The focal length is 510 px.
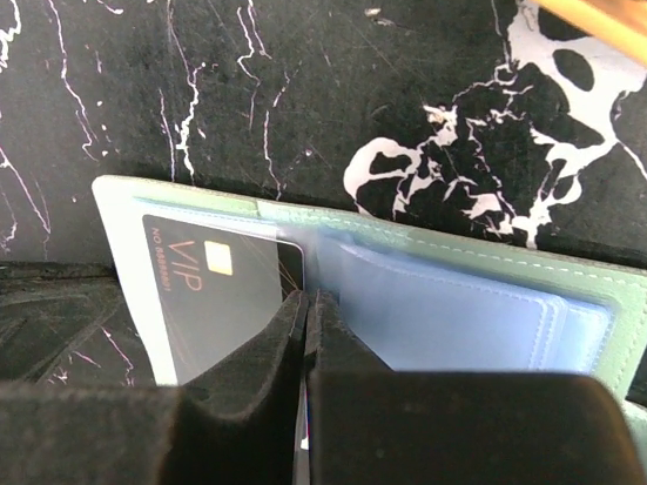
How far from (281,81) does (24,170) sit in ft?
0.383

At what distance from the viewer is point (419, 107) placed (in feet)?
0.378

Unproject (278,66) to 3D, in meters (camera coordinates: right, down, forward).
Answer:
(-0.011, -0.043, 0.124)

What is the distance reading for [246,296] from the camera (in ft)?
0.516

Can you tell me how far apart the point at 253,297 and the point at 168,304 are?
3.6cm

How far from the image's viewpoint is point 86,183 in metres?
0.176

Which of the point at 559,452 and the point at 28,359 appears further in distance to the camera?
the point at 28,359

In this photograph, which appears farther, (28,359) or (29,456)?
(28,359)

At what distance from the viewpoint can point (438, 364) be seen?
0.137 meters

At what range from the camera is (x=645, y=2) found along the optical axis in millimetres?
83

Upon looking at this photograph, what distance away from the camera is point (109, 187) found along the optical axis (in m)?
0.162

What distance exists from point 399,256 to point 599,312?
1.87 inches

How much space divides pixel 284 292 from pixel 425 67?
0.244ft

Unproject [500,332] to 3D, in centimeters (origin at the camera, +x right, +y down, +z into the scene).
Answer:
(4.4, 2.2, 12.5)

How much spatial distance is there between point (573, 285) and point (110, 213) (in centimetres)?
13.5

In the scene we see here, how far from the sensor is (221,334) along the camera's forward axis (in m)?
0.171

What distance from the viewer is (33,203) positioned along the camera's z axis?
194 mm

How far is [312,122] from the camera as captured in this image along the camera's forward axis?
0.128 meters

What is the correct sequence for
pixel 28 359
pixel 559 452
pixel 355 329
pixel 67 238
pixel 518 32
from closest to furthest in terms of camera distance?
pixel 559 452, pixel 518 32, pixel 355 329, pixel 28 359, pixel 67 238

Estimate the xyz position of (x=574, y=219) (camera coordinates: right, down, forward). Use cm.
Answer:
(5.7, -0.5, 11.3)

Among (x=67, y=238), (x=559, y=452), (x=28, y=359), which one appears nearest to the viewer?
(x=559, y=452)

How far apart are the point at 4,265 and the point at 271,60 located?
0.376 feet

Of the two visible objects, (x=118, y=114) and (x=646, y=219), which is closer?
(x=646, y=219)
